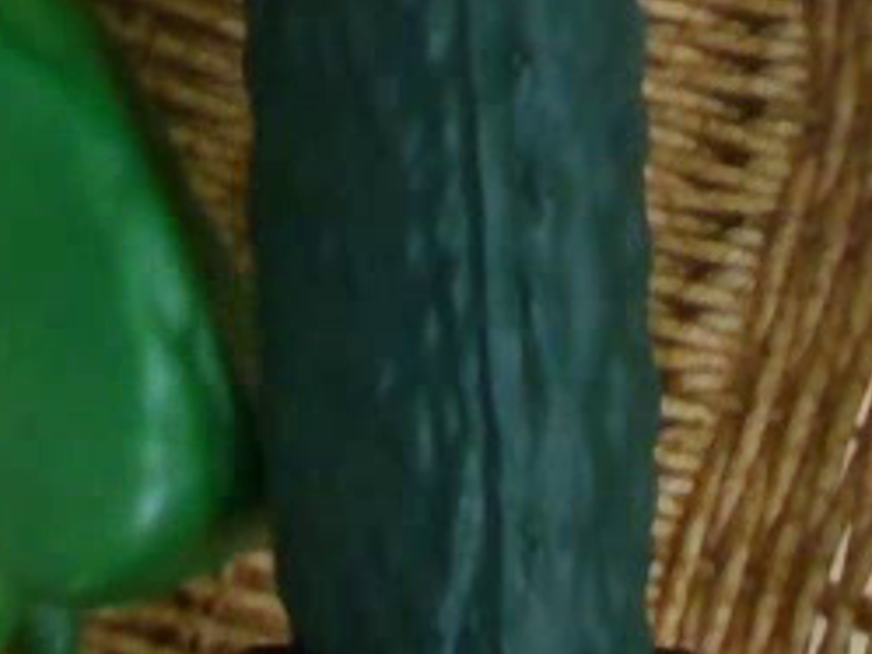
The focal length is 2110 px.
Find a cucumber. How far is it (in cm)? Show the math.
Location: (446, 26)
Edges: (261, 328), (646, 303)
Span in pixels = √((646 - 261)² + (328 - 303)²) = 386 px
Actual span ≈ 2.9 cm
Distance from the camera = focal length × actual span / span in pixels = 2110 × 2.9 / 386 = 15.9 cm
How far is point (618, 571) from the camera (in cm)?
15.9
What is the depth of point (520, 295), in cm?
15.4
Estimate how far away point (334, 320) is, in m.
0.159
